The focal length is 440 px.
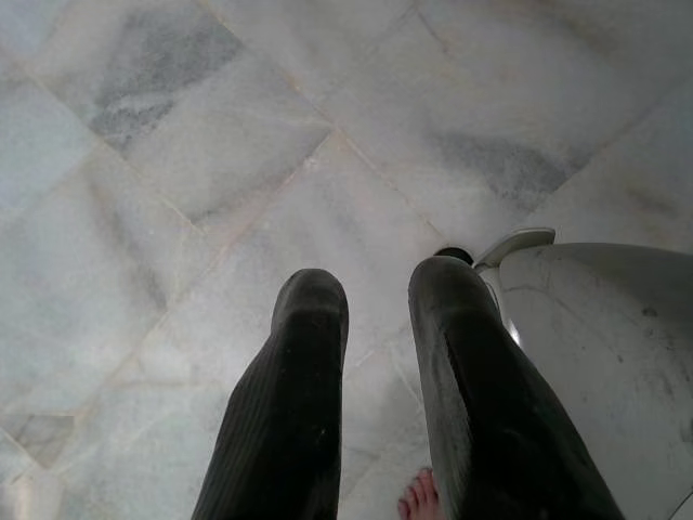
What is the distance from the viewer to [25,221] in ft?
2.330

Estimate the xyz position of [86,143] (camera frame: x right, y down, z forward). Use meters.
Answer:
(-0.419, -0.180, 0.691)

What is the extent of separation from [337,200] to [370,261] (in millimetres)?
102

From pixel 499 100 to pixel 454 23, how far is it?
12.8cm

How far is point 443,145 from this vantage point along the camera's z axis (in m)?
0.635

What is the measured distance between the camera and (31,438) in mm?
727

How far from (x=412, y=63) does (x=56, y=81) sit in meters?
0.554

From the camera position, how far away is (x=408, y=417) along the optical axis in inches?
26.19

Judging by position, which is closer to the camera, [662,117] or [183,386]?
[662,117]

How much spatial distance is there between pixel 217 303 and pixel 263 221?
0.485ft

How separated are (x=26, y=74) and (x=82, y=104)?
4.14 inches

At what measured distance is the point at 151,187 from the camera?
2.244 feet

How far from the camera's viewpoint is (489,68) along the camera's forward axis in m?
0.622

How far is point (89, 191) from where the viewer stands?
0.696 metres

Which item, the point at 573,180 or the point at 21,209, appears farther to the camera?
the point at 21,209

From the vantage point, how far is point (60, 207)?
0.703 metres

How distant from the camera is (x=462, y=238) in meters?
0.642

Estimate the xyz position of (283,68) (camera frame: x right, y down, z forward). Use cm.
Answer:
(-10.1, -27.9, 65.0)

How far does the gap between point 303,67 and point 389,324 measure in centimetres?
39.9

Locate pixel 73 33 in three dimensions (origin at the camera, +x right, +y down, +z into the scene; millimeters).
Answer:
(-433, -349, 681)
